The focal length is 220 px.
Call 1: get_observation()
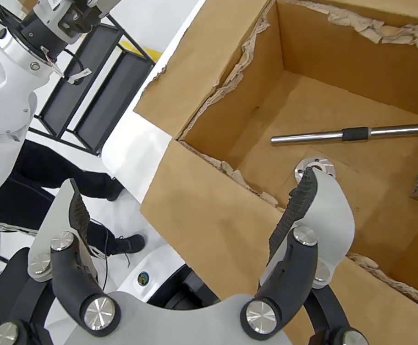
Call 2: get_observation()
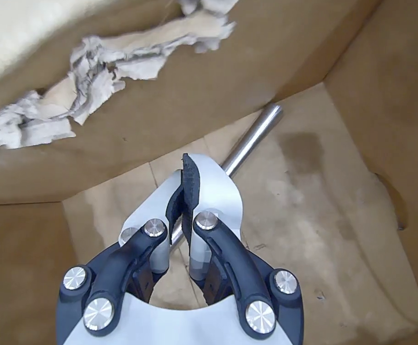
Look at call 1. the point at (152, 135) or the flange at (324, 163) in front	the flange at (324, 163)
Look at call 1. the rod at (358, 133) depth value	33.3 centimeters
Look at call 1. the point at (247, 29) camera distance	28.2 centimeters
